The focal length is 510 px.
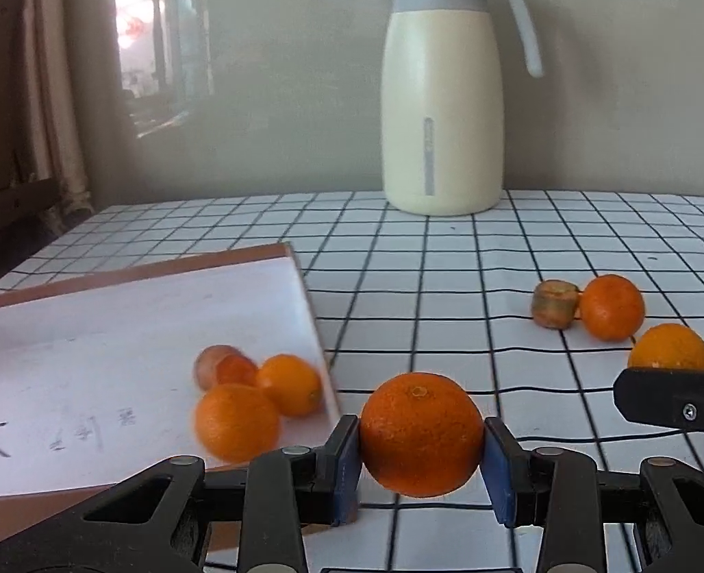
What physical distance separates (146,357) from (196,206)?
1.203 feet

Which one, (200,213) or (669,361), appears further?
(200,213)

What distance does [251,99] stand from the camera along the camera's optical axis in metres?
0.646

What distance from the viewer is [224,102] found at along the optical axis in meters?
0.654

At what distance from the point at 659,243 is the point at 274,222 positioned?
1.305ft

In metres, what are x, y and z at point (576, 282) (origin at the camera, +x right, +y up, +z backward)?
(0.174, 0.004, -0.371)

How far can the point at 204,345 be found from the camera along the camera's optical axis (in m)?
0.324

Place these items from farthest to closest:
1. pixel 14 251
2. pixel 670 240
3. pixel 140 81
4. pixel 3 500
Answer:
pixel 140 81 > pixel 14 251 > pixel 670 240 > pixel 3 500

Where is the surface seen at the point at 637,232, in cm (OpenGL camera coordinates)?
(28.4, 5.8, -45.5)

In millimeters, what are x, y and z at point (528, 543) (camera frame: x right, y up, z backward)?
(66, -99, -172)

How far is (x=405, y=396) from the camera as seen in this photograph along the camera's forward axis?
135mm

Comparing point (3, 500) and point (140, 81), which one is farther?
point (140, 81)

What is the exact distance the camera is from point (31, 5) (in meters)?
0.573

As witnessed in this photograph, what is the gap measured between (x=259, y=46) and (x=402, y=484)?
62.3 centimetres

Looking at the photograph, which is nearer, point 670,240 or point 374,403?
point 374,403

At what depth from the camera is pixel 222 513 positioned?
0.092 m

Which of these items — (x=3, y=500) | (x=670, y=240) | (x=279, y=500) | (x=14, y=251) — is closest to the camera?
(x=279, y=500)

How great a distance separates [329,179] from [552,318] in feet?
1.412

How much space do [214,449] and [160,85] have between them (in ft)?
2.006

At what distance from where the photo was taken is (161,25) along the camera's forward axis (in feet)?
2.032

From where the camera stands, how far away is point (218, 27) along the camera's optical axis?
0.612 metres

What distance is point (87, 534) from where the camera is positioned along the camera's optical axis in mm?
66

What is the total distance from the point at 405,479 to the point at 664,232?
452 millimetres
